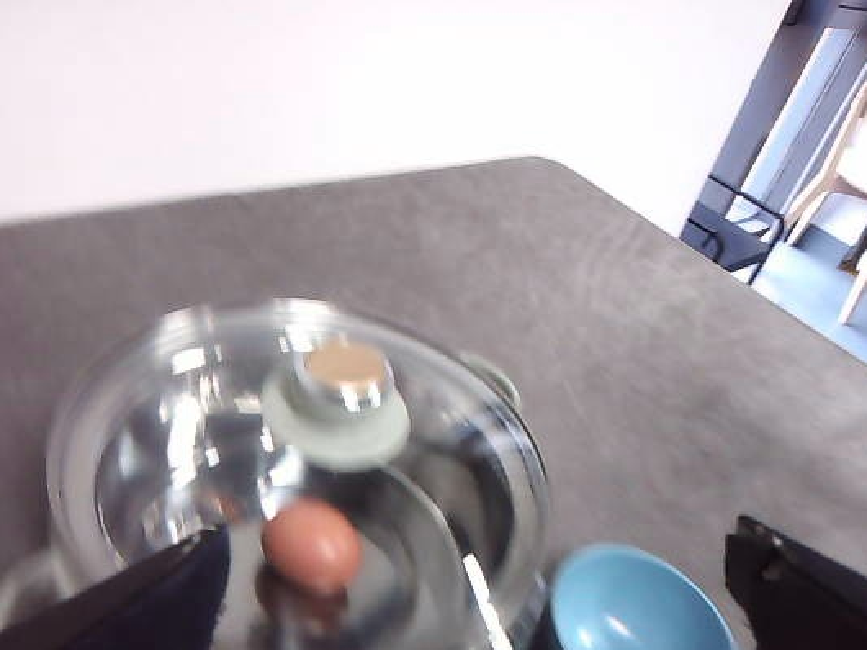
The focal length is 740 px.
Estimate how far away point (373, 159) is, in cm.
92.9
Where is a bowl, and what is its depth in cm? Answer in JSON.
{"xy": [642, 647], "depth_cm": 48.2}
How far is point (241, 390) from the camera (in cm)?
41.9
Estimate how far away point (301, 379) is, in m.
0.350
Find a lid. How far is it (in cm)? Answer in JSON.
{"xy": [228, 416], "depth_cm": 41.9}
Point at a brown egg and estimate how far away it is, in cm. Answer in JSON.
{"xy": [311, 544], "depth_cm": 41.3}
